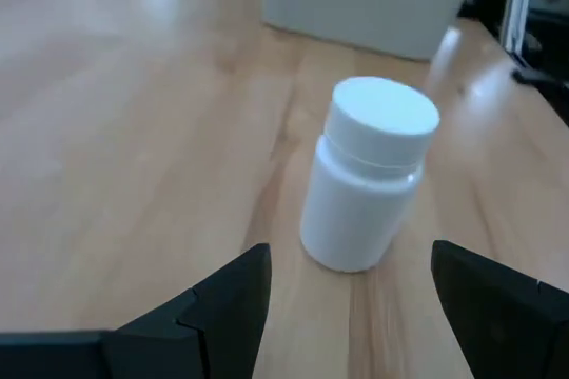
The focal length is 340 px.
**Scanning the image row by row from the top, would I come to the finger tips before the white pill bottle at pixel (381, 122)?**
No.

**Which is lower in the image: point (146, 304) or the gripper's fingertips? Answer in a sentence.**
In the image, point (146, 304) appears lower than the gripper's fingertips.

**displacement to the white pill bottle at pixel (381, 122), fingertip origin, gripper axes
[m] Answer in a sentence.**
The white pill bottle is 0.01 m right, 0.04 m up and 0.01 m forward.

